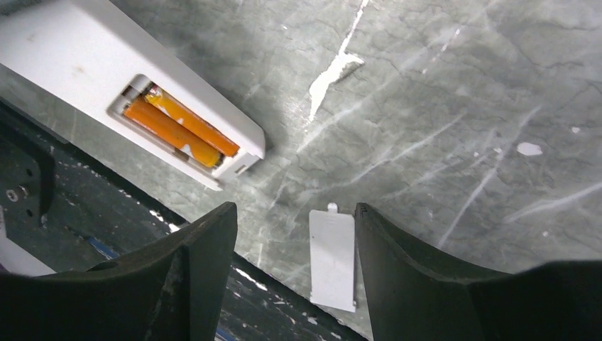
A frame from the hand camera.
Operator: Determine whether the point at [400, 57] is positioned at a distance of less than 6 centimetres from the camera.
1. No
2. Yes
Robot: 1.
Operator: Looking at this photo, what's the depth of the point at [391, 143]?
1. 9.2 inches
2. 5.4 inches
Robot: 2.
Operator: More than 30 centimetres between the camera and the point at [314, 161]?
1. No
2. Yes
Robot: 1.
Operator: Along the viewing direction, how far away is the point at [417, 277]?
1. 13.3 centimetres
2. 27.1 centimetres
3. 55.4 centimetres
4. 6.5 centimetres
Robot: 4.
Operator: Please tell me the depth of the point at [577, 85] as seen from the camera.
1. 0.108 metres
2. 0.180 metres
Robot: 1.
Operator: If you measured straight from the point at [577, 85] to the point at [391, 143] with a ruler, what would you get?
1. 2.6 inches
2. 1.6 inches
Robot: 1.
